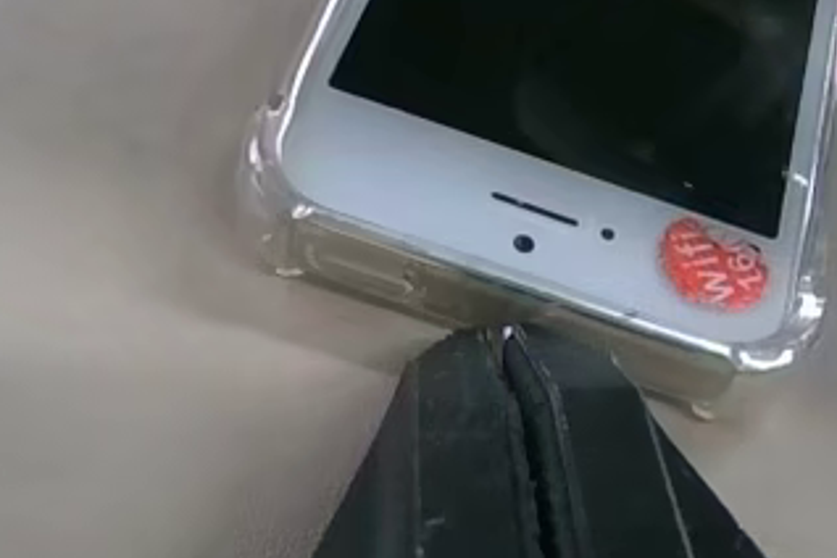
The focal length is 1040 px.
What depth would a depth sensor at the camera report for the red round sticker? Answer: 10.4 centimeters
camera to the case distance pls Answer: 10.2 centimeters
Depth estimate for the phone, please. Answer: 11.3 centimeters
